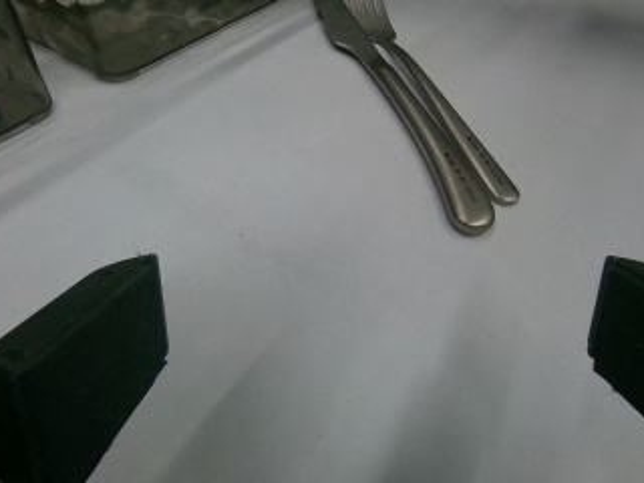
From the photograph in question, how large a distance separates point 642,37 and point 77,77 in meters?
0.36

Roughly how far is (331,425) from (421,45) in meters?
0.23

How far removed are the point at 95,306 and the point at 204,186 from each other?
104 millimetres

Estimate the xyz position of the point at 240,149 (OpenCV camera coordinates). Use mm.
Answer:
(-34, -38, 182)

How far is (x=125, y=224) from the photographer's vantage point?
15.3 cm

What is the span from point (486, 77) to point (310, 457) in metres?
0.22

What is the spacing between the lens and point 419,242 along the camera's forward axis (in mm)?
161

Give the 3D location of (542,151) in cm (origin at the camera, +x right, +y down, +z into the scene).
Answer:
(10.5, -4.3, 20.4)

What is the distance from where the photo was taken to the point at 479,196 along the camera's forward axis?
0.572 ft

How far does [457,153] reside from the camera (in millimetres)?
191

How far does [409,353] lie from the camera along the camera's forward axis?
5.23 inches

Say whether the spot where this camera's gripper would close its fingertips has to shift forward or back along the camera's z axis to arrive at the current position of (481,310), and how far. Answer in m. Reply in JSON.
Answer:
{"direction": "forward", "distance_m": 0.032}

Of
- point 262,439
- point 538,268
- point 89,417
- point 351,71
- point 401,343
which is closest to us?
point 89,417

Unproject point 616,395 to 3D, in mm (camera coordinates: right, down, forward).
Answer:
(91, 47, 130)

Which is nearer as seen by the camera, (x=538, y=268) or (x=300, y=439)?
(x=300, y=439)

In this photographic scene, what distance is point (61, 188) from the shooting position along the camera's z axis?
0.524 feet

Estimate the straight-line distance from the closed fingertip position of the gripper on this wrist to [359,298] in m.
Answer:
0.03

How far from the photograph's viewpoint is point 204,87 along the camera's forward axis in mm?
207

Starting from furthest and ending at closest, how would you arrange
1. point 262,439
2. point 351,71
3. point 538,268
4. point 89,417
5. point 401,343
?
point 351,71 > point 538,268 > point 401,343 > point 262,439 > point 89,417

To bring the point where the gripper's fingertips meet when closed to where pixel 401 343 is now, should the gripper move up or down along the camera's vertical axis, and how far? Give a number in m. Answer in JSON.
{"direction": "down", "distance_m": 0.024}

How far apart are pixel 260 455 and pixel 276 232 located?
0.242 ft

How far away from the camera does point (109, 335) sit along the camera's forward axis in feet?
0.23

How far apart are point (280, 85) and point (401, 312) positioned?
0.434ft

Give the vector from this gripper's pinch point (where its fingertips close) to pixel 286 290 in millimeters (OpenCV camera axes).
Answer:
(-25, 8, 29)

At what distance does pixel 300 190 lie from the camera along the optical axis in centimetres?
17.1

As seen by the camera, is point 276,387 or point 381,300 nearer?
point 276,387

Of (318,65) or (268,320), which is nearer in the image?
(268,320)
